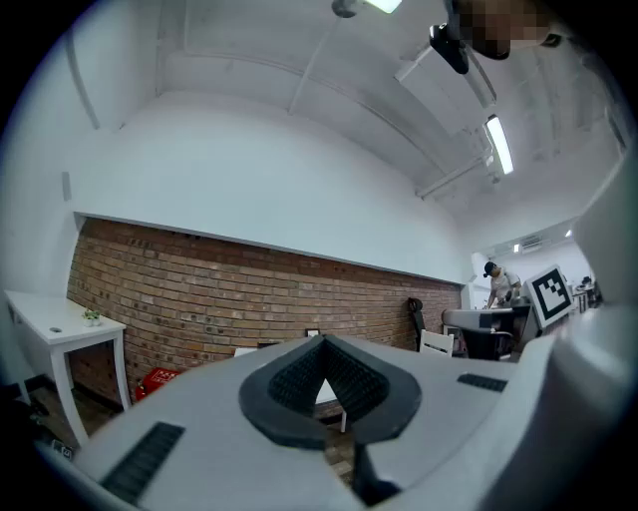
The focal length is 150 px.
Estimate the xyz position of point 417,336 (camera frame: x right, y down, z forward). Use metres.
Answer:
(1.004, 0.833, 1.285)

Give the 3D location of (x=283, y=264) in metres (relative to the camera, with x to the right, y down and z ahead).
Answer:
(-0.266, 0.064, 1.080)

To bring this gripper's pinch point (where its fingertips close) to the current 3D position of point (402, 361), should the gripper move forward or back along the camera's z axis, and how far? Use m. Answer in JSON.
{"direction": "back", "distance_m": 0.050}

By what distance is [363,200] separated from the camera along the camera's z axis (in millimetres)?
1446

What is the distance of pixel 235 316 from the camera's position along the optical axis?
2.787 ft

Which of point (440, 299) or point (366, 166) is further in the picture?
point (440, 299)

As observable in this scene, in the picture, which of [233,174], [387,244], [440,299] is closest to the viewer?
[233,174]

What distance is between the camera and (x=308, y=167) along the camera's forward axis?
1.24 metres

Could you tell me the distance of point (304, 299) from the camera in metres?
1.08

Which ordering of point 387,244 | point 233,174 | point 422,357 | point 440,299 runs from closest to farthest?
1. point 422,357
2. point 233,174
3. point 387,244
4. point 440,299

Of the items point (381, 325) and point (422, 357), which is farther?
point (381, 325)

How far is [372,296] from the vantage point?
1.36m

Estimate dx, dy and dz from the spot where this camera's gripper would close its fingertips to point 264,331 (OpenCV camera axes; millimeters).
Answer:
(-373, 447, 790)

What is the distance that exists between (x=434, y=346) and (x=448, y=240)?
90.55 inches

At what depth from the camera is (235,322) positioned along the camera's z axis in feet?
2.76

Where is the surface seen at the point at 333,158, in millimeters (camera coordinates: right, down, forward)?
(143, -1039, 1423)

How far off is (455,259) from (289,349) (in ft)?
11.35

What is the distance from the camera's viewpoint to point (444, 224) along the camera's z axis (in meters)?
2.45

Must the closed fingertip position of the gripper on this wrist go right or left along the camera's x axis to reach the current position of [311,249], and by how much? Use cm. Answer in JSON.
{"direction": "left", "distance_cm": 6.7}

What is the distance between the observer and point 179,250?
30.85 inches

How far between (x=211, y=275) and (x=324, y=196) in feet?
3.45

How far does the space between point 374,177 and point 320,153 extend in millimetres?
736

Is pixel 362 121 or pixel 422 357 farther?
pixel 362 121

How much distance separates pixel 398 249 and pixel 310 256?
975 millimetres

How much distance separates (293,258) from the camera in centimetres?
112.3

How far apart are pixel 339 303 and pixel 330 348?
45.65 inches

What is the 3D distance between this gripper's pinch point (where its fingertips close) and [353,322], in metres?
1.24
